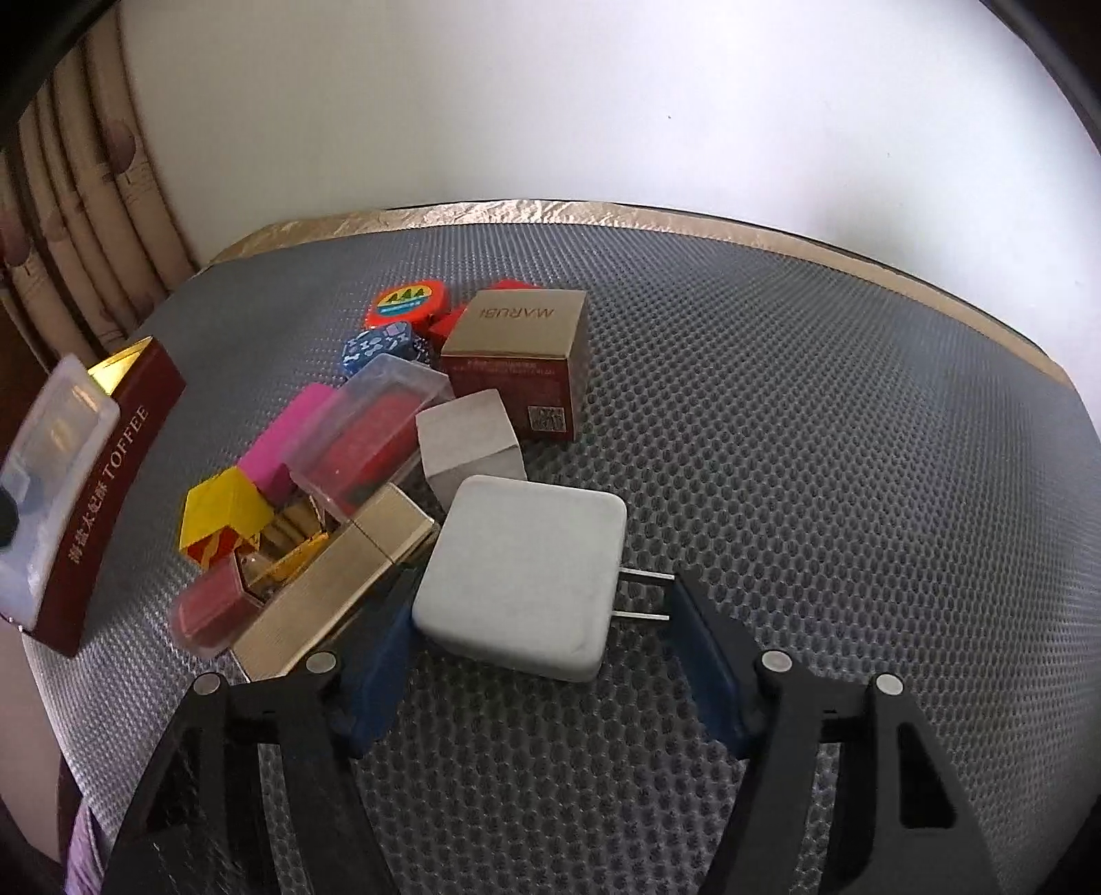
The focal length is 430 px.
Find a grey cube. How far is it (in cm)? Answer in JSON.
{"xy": [468, 441], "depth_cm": 13.9}
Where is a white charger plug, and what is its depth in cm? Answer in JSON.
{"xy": [524, 572], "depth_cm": 10.2}
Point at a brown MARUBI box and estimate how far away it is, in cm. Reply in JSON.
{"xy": [524, 359], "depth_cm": 14.3}
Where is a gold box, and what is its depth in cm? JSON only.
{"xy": [331, 579], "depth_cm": 12.4}
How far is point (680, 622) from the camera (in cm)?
9.7
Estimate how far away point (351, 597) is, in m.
0.12
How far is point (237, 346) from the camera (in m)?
0.26
